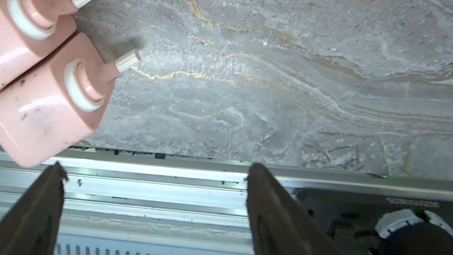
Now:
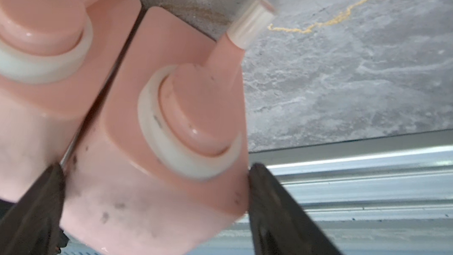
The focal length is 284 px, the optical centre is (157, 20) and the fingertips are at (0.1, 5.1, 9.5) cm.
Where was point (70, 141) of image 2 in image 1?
[25, 70]
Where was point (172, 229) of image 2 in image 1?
[57, 130]
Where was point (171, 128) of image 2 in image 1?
[78, 82]
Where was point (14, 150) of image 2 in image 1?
out of view
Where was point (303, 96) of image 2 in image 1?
[140, 116]
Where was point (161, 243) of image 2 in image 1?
[46, 140]
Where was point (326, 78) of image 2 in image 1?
[154, 109]
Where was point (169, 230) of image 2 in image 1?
[55, 131]
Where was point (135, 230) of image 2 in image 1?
[36, 127]
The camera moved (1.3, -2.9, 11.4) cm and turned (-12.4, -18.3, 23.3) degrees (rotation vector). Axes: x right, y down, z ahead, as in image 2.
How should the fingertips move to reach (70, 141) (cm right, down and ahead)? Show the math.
Match in image 1: (25, 70)
Lens distortion: small
Corrected for the turn = (25, 70) rotated by (12.4, 18.3, -23.3) degrees = (139, 34)
Parallax in y = 34 - 141 = -107 px
Pixels from centre = 34 - 20 = 14 px
Depth = (focal length * move down - pixels from centre * move ahead) / parallax = (284 * (-2.9) - 14 * 11.4) / (-107) = (-823.6 - 159.6) / (-107) = -983.2 / (-107) = 9.2 cm
Right of the camera ~ -2.8 cm
Down from the camera ~ 3.7 cm
From the fingertips = (right, down, depth) - fingertips = (-2.8, 3.7, 9.2) - (0.1, 5.1, 9.5) = (-2.9, -1.4, -0.3) cm
Between the fingers? maybe
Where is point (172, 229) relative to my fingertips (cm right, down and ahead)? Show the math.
Match in image 1: (57, 130)
Lens distortion: small
Corrected for the turn = (57, 130) rotated by (12.4, 18.3, -23.3) degrees = (187, 72)
Parallax in y = 72 - 229 = -157 px
Pixels from centre = 72 - 20 = 52 px
Depth = (focal length * move down - pixels from centre * move ahead) / parallax = (284 * (-2.9) - 52 * 11.4) / (-157) = (-823.6 - 592.8) / (-157) = -1416.4 / (-157) = 9.0 cm
Right of the camera ~ 0.5 cm
Down from the camera ~ 6.2 cm
From the fingertips = (right, down, depth) - fingertips = (0.5, 6.2, 9.0) - (0.1, 5.1, 9.5) = (0.4, 1.1, -0.5) cm
Between the fingers? yes
